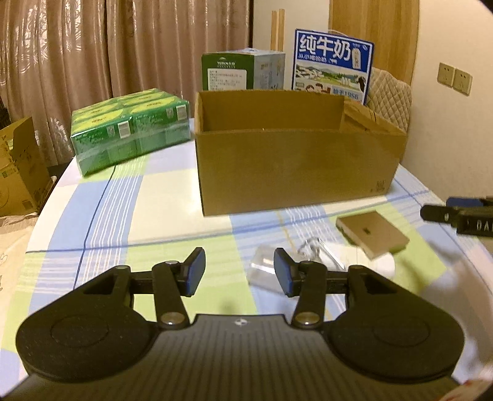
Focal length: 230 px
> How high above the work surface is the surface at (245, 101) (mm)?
106mm.
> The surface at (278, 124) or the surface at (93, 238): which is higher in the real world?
The surface at (278, 124).
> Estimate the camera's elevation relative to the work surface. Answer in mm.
228mm.
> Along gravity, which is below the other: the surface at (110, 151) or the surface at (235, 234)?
The surface at (235, 234).
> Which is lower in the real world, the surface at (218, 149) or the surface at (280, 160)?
The surface at (280, 160).
